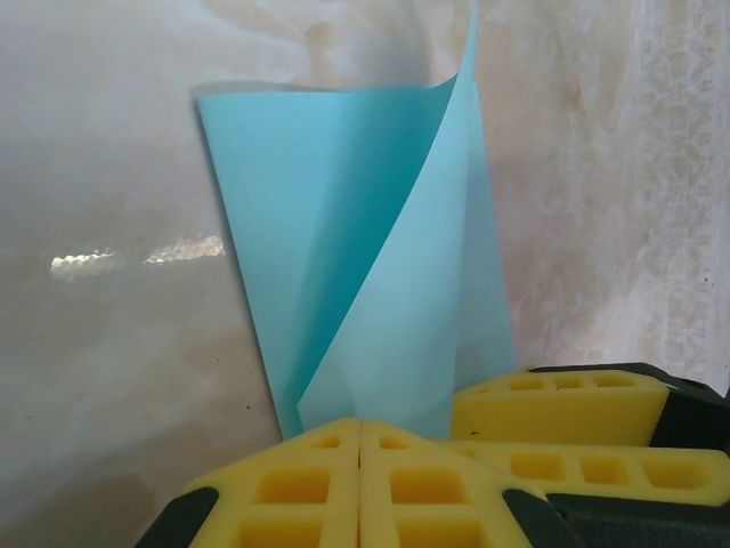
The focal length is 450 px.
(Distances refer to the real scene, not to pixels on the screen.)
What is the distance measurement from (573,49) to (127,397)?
20.0 centimetres

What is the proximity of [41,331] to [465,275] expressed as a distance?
0.357 ft

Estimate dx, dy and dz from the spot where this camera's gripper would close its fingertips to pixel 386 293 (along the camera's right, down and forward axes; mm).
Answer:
(5, -31, 5)

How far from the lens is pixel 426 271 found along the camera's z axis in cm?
10.5

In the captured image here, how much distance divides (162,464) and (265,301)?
0.04 meters

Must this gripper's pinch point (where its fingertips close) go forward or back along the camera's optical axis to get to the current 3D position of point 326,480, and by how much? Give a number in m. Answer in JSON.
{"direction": "back", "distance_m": 0.024}

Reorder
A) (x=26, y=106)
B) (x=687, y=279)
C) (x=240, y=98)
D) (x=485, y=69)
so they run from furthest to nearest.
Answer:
1. (x=687, y=279)
2. (x=485, y=69)
3. (x=240, y=98)
4. (x=26, y=106)

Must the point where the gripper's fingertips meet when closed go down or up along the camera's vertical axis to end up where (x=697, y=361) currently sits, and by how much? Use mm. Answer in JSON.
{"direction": "down", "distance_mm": 35}

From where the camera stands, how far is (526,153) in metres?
0.16

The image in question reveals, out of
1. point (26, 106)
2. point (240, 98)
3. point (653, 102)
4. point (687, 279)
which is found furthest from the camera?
point (687, 279)

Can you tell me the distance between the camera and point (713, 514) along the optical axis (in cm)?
6.1

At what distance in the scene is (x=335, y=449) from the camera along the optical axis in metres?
0.08

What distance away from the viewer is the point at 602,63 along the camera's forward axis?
0.20m

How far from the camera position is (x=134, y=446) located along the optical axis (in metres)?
0.08

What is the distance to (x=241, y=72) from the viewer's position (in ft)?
0.28

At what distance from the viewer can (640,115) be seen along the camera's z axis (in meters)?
0.24

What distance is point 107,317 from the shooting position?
7.3 cm

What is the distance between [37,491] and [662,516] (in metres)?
0.09

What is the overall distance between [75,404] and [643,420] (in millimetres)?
120

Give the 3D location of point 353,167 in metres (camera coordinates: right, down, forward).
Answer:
(-0.001, -0.026, 0.105)

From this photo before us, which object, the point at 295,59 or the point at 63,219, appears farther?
the point at 295,59

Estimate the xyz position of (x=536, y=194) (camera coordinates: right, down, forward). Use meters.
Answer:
(0.067, -0.031, 0.166)

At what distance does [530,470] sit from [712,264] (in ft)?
1.38

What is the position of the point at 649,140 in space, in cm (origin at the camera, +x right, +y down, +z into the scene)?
(16.7, -7.8, 25.5)

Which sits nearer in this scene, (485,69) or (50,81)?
(50,81)

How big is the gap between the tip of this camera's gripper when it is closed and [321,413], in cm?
1.0

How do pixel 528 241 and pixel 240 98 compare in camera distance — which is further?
pixel 528 241
